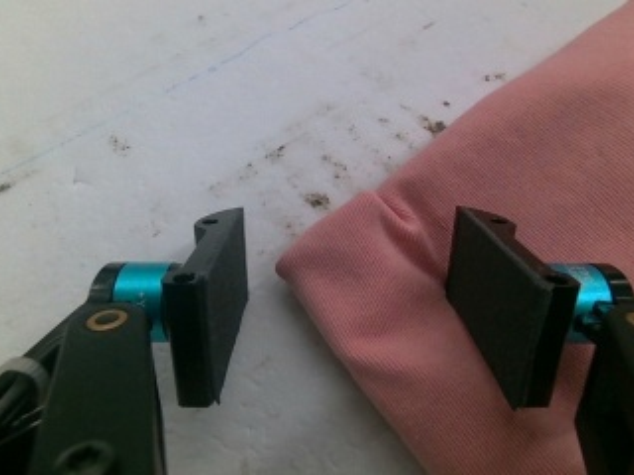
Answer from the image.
(1) in the picture how much farther away the spot at pixel (x=337, y=78) is than the spot at pixel (x=298, y=246)
(a) 1.9 inches (b) 2.9 inches
Solution: a
(2) Distance of the cloth at (x=585, y=169) from the lens?
(a) 4.0 inches (b) 6.1 inches
Solution: a
(3) How far does the camera sit from the spot at pixel (x=68, y=377)?
(a) 1.0 inches (b) 1.5 inches (c) 3.3 inches (d) 2.2 inches
Solution: d
(4) Find the distance between the spot at pixel (x=133, y=196) and the camera.
(a) 2.2 inches (b) 4.6 inches (c) 9.7 inches
Solution: b
(5) Report the point-to-point distance between the cloth at (x=585, y=169) and the spot at pixel (x=133, y=196).
(a) 4.5 inches (b) 2.4 inches
Solution: a
(6) What distance is the spot at pixel (x=587, y=177) from the camera at?
(a) 13.2 inches (b) 4.0 inches (c) 7.2 inches (d) 24.0 inches
Solution: b
(7) Checking: how far is the spot at pixel (x=609, y=105) from my camera right now?
(a) 4.1 inches (b) 2.1 inches (c) 15.8 inches (d) 8.1 inches
Solution: a
